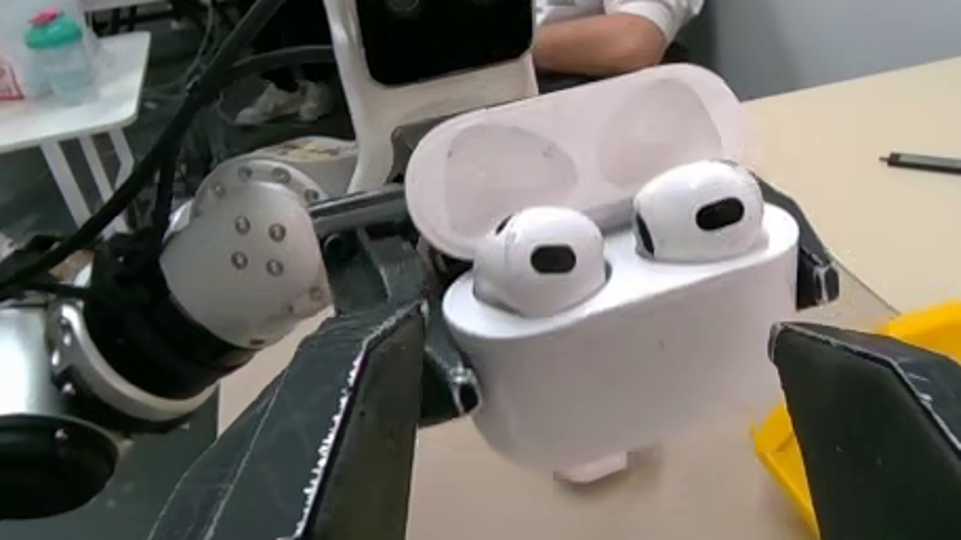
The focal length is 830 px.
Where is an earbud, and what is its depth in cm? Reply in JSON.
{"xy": [701, 211], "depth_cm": 12.7}
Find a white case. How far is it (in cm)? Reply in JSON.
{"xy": [663, 356], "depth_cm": 12.8}
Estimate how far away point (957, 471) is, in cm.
6.5
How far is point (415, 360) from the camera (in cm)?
9.1
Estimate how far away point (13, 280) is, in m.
0.29
